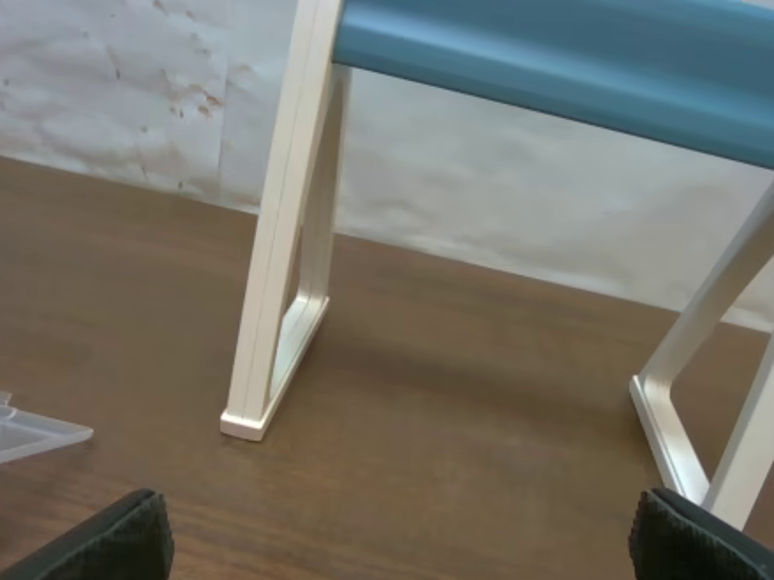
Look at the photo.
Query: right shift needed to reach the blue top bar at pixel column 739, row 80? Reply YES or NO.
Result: YES
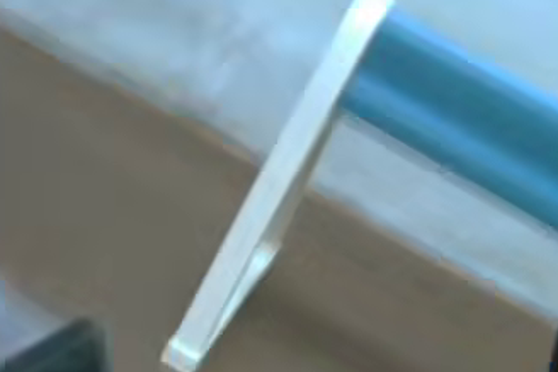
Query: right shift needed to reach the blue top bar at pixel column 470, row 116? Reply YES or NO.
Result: YES
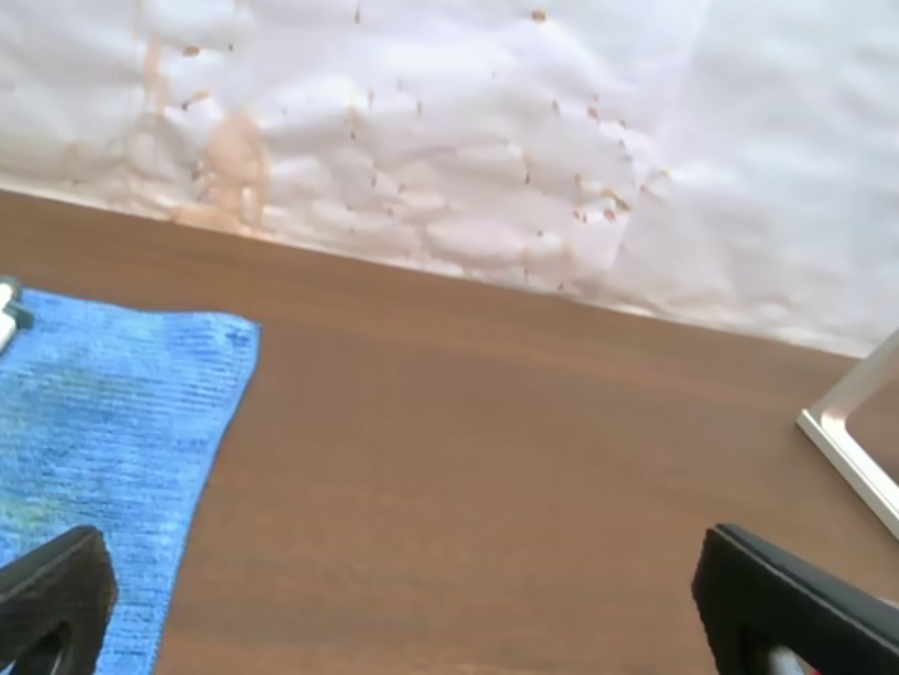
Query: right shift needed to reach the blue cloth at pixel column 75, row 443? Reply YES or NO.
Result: NO
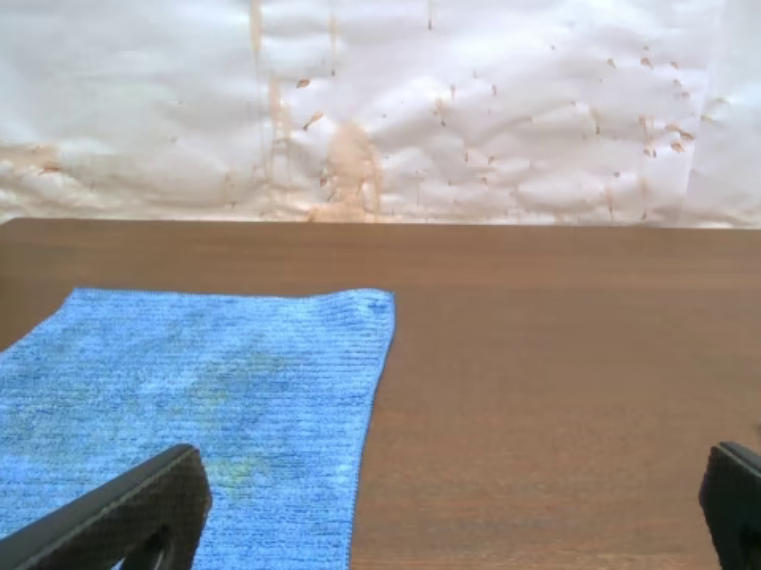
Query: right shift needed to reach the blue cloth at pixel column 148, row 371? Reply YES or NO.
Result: NO
